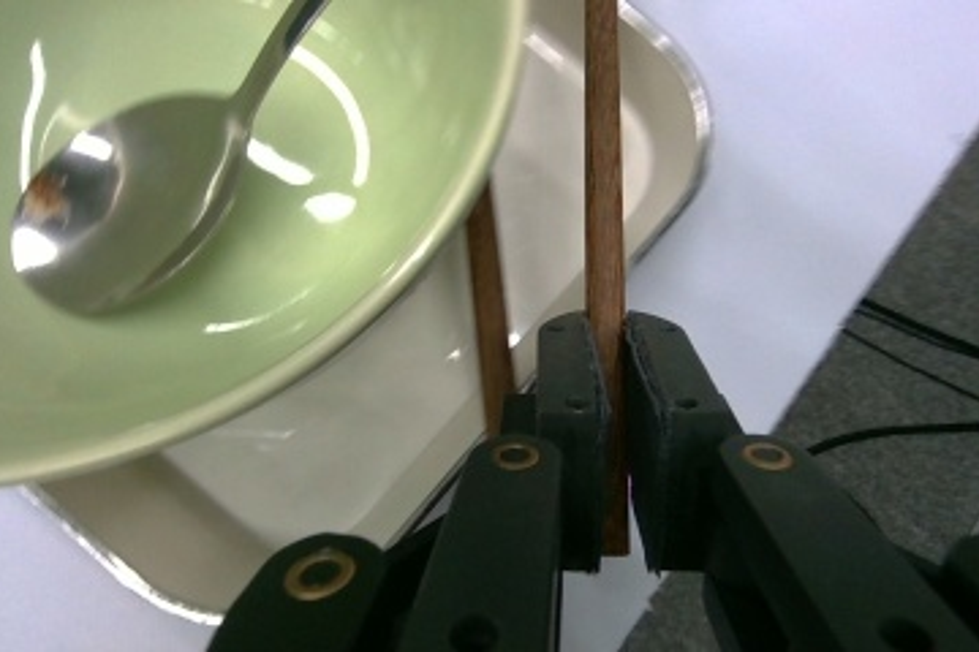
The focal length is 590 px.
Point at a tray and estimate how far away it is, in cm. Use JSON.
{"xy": [335, 457], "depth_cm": 12.3}
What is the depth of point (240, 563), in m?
0.115
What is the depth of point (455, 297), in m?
0.133
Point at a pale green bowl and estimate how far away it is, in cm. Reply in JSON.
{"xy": [382, 115], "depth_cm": 12.8}
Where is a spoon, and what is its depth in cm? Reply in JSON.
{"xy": [126, 199], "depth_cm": 10.2}
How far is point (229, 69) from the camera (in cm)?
13.5
